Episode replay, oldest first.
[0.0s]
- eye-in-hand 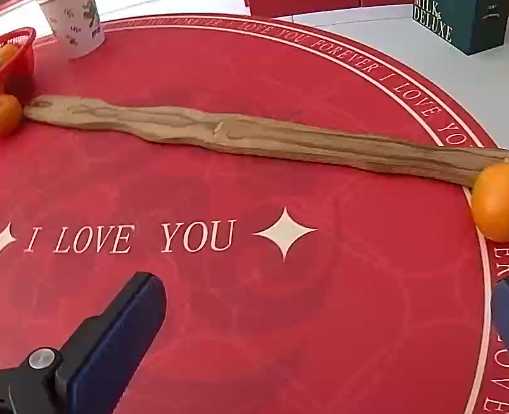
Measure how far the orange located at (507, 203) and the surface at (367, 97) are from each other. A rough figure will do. around 131 millimeters
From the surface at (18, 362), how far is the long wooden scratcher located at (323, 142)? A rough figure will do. around 210 millimeters
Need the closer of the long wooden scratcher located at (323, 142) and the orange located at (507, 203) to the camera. the orange
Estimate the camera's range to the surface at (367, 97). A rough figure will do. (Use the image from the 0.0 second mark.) around 243 millimeters
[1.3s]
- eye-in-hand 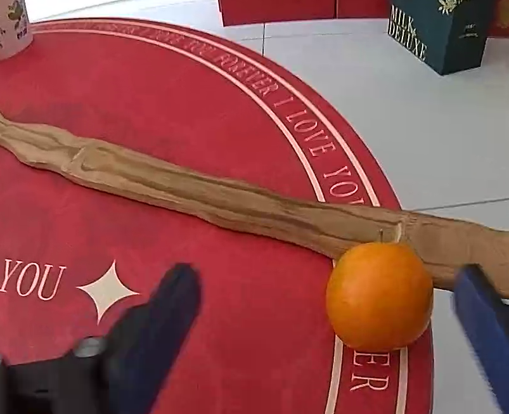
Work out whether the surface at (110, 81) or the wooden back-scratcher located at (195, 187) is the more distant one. the surface at (110, 81)
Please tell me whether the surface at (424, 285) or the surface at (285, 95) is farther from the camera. the surface at (285, 95)
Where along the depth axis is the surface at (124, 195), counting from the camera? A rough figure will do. around 185 millimeters
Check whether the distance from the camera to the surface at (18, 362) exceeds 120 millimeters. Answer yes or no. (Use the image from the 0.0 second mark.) yes
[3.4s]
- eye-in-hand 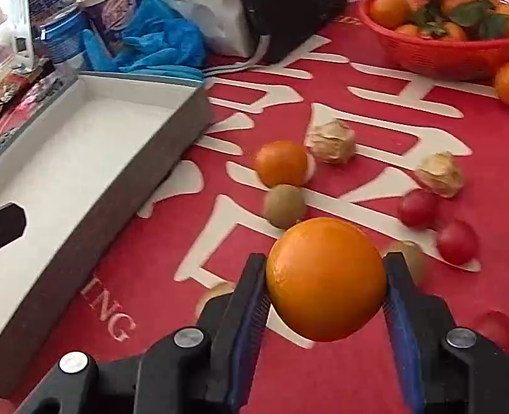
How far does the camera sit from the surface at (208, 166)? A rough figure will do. around 298 millimeters
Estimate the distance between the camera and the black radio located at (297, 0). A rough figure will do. around 358 millimeters
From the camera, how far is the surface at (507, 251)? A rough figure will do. around 181 millimeters
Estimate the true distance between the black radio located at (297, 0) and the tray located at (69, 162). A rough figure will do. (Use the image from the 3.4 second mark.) around 282 millimeters
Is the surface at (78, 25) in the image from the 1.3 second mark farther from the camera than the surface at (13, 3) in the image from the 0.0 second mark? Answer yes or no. no
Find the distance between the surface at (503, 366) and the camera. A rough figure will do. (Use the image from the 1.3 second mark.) around 69 millimeters
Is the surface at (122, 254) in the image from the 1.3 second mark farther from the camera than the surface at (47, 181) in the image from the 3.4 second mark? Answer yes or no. no
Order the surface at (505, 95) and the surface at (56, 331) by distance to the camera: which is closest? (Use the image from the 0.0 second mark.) the surface at (56, 331)
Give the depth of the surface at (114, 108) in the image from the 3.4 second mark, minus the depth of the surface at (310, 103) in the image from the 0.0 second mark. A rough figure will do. 150 millimeters
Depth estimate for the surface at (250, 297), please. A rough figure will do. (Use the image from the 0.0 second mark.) around 173 millimeters
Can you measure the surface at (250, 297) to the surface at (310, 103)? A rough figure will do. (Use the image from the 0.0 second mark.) around 139 millimeters
